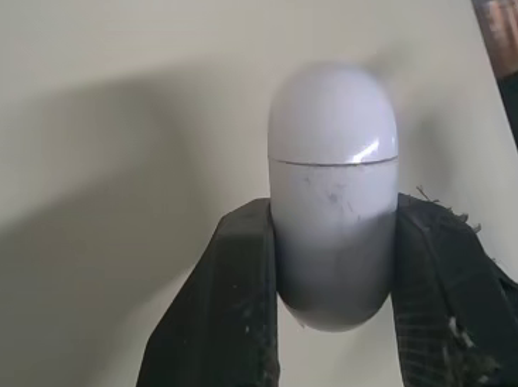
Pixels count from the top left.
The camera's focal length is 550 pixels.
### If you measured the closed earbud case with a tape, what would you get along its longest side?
4 centimetres

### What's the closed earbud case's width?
2 centimetres

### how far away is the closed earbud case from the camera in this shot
8 centimetres

